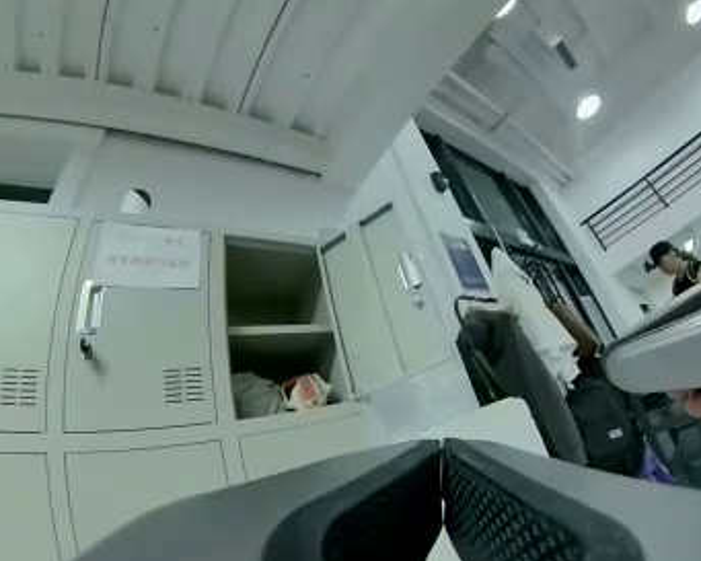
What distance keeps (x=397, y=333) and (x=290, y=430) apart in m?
0.294

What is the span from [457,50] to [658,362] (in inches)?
64.39

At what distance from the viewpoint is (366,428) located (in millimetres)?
663

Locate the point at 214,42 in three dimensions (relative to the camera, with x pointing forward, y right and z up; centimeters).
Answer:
(126.2, -68.5, 107.7)

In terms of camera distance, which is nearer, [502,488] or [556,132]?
[502,488]

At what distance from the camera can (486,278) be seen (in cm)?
214.6

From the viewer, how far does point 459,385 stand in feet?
3.151

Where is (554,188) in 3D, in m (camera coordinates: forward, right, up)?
(5.704, 4.342, 2.122)

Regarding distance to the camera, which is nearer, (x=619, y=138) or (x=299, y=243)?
(x=299, y=243)

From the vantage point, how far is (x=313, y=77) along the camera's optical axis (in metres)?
1.513

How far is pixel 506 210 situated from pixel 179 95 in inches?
181.09

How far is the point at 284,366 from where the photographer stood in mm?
941

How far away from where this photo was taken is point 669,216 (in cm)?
387.1

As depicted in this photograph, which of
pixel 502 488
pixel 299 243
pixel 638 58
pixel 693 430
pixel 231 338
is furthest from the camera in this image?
pixel 638 58

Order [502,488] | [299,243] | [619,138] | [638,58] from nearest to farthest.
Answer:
[502,488] < [299,243] < [638,58] < [619,138]

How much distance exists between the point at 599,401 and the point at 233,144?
6.827 feet

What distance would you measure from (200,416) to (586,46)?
6530 millimetres

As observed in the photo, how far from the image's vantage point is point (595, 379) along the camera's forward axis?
1.022m

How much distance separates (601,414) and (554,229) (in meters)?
5.312

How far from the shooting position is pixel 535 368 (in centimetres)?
107.5

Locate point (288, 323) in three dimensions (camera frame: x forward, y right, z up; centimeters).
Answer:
(110.6, -21.6, -14.8)

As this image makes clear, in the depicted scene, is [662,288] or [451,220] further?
[662,288]

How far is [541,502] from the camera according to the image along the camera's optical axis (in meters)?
0.050
